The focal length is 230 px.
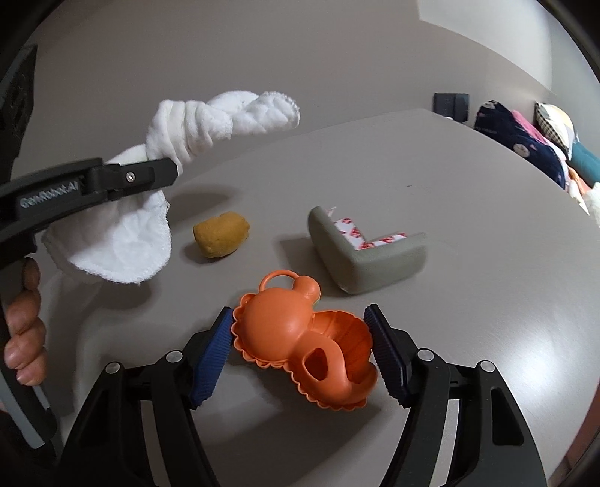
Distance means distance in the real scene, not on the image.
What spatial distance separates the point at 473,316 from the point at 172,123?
22.8cm

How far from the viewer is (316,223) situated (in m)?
0.148

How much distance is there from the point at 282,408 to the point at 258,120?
0.180 meters

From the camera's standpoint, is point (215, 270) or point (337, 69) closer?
point (215, 270)

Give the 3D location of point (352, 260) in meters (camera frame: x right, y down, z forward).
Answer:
(0.027, 0.004, 0.120)

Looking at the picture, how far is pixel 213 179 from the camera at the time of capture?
11.00 inches

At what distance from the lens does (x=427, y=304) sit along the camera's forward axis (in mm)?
127

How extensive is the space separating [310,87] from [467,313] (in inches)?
13.45

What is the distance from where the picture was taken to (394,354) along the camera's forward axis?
0.250 feet

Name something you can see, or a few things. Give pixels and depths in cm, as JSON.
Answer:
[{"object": "grey counter", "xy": [469, 262], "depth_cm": 13.8}]

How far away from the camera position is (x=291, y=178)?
243 millimetres

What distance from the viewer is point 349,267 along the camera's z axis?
123 millimetres

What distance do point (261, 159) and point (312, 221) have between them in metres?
0.181

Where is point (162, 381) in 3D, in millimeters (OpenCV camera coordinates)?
(-46, 43, 58)

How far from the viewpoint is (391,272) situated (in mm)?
126

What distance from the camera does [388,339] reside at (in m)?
0.085

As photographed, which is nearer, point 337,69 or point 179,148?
point 179,148

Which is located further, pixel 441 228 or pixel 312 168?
pixel 312 168
